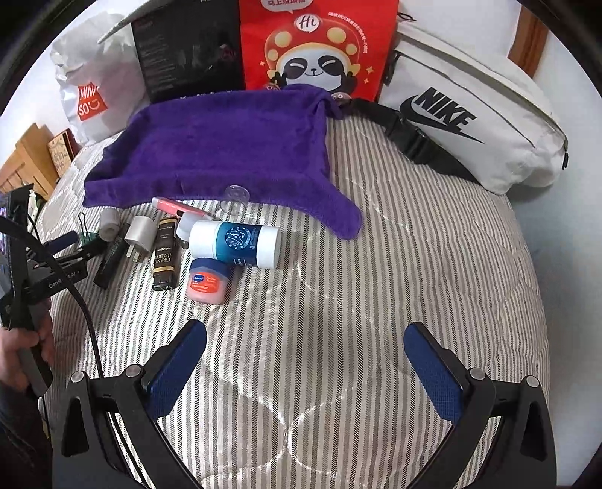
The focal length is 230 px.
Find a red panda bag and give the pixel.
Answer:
(316, 45)

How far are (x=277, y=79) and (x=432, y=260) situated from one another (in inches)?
13.76

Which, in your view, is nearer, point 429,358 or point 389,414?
point 429,358

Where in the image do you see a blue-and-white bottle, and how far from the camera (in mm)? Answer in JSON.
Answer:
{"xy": [235, 245], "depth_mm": 176}

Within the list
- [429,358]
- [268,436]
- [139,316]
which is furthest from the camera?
[139,316]

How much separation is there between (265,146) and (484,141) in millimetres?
310

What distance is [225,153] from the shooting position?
26.5 centimetres

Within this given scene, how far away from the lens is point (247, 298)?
7.47 inches

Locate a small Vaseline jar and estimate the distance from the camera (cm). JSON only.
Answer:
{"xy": [208, 282], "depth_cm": 17.3}

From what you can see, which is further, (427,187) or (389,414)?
(427,187)

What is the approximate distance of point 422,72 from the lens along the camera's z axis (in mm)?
230

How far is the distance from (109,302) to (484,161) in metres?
0.511

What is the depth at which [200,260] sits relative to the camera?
0.591 feet

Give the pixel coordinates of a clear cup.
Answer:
(235, 199)

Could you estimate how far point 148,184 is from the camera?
20.7 centimetres

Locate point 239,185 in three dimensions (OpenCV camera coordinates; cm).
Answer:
(-6.4, -6.8, 21.2)

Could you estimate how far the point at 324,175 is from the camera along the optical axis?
0.672ft

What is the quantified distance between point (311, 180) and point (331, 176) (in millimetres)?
66

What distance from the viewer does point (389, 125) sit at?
290 mm

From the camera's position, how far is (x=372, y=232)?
0.736ft

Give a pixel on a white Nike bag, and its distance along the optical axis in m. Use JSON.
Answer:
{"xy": [470, 124], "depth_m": 0.225}

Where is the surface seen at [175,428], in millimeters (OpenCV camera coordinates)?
(-109, 144, 129)

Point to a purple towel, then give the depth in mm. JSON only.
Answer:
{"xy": [226, 151], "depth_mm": 268}
